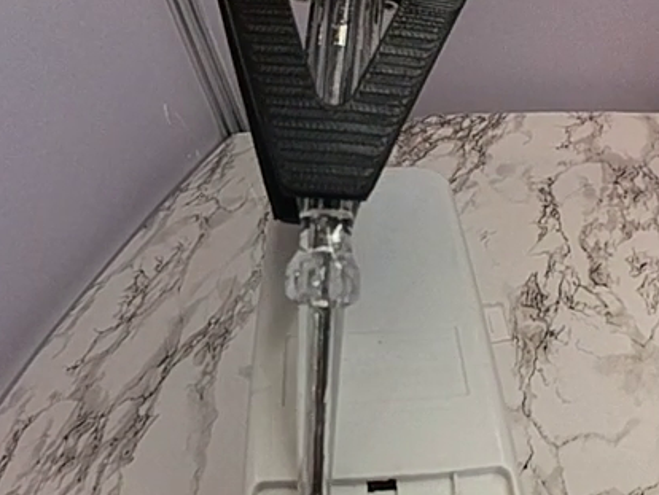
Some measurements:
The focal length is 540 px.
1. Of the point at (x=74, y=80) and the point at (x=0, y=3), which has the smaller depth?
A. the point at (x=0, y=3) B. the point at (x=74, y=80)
A
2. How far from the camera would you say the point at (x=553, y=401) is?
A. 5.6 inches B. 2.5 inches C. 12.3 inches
C
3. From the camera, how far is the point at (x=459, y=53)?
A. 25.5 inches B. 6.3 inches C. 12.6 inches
A
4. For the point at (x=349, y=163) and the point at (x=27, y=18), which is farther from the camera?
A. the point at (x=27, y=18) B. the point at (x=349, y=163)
A
